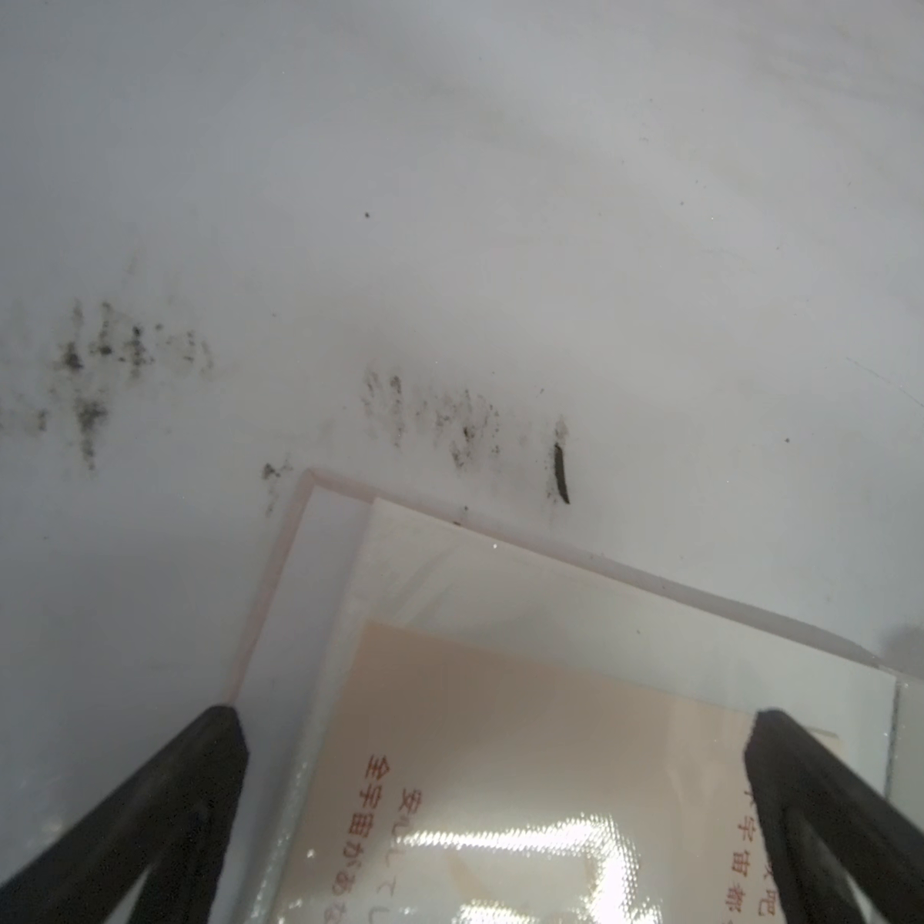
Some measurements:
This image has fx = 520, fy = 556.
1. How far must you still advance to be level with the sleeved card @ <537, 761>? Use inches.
0.6 inches
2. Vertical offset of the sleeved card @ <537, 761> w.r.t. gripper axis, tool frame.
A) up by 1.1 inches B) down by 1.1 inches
B
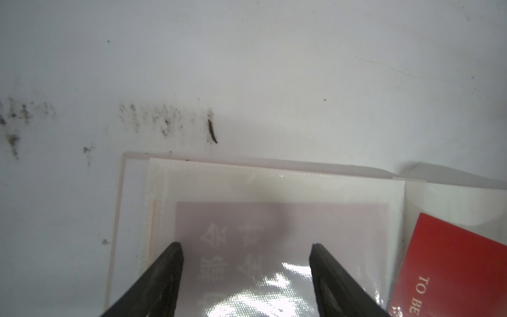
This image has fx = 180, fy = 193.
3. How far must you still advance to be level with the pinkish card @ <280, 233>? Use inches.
0.8 inches
